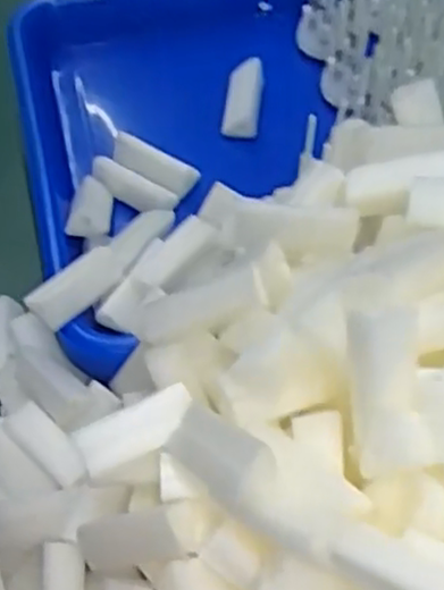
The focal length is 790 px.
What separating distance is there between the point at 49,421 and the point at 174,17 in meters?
0.29

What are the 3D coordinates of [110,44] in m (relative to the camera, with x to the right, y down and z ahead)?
(-0.070, -0.150, 0.510)

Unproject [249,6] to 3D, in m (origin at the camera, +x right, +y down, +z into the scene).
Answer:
(0.014, -0.168, 0.510)

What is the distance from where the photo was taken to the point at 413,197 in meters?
0.30

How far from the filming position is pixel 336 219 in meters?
0.31

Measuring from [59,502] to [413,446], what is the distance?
147mm

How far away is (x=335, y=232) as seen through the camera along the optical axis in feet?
1.03

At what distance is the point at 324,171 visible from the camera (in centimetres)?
32.8

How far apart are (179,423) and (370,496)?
0.07 metres

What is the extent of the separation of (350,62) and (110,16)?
0.478 ft

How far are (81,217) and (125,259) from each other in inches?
1.40

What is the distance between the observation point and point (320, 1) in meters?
0.50

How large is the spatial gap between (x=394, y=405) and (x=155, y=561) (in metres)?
0.09

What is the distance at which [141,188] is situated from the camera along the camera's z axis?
423 mm

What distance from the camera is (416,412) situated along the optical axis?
0.790ft

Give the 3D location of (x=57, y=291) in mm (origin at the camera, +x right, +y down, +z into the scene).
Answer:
(-75, -2, 358)

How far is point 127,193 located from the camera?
1.390 ft

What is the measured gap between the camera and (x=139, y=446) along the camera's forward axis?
0.27 metres
